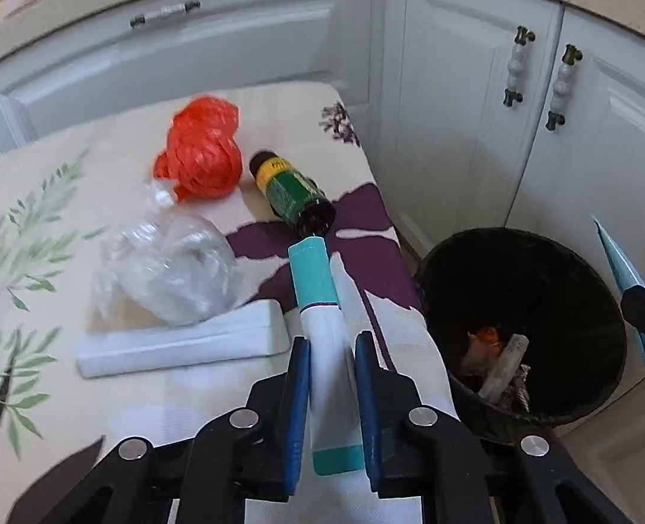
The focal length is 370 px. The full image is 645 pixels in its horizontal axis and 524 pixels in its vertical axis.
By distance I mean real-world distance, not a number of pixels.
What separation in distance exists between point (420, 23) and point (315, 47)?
0.661 feet

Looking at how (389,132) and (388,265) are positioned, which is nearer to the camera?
(388,265)

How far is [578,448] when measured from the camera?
477 millimetres

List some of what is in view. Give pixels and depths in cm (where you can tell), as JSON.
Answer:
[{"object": "table", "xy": [30, 394]}, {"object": "white tube", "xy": [327, 334], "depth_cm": 12.3}]

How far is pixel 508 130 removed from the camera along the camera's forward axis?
1.503 feet

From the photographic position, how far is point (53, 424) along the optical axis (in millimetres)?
116

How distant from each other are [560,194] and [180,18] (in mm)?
641

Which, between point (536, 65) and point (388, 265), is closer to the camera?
point (388, 265)

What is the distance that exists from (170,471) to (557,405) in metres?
0.455

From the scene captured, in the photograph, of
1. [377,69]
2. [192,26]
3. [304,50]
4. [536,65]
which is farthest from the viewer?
[377,69]

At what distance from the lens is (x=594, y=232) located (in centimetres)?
37.6

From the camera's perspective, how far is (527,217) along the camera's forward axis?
1.604 feet

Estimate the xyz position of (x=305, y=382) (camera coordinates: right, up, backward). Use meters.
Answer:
(-0.005, -0.034, -0.099)

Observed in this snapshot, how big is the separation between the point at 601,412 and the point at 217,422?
2.003 feet

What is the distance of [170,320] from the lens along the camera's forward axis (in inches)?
5.36

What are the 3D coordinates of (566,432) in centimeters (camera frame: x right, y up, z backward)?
(44.2, -31.4, -50.3)

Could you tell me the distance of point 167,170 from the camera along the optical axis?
0.663ft

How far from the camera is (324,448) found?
4.12 inches
